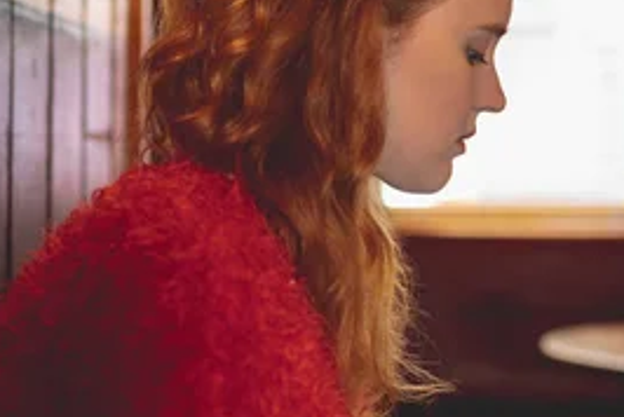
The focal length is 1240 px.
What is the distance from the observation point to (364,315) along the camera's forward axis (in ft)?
3.82

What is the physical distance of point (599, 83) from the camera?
4.48 metres

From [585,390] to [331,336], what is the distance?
3355mm

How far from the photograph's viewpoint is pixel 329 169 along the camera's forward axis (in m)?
1.10

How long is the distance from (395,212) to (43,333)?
3667 millimetres

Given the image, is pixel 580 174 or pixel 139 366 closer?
pixel 139 366

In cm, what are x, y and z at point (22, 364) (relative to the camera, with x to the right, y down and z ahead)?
(-22, 12, 97)

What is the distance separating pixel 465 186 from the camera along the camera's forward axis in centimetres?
460

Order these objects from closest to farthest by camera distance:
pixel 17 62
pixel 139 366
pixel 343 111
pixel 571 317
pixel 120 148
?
pixel 139 366
pixel 343 111
pixel 17 62
pixel 120 148
pixel 571 317

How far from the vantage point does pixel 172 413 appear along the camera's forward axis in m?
0.88

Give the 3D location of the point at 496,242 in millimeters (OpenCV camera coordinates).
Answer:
(665, 123, 4434)

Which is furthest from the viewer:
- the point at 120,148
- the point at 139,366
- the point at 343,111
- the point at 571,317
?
the point at 571,317

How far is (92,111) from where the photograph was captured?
205 cm

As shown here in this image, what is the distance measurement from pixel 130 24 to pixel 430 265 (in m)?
2.37

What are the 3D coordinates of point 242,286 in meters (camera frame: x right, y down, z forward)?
(-0.05, 0.06, 0.93)

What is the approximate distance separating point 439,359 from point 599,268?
26.1 inches

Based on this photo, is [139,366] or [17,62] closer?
[139,366]

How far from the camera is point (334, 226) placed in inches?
44.0

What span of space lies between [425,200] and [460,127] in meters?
3.39

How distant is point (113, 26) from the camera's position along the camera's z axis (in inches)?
86.4

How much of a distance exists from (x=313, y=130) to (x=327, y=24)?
9 cm

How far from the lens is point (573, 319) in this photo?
14.4 feet

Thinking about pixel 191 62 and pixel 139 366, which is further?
pixel 191 62
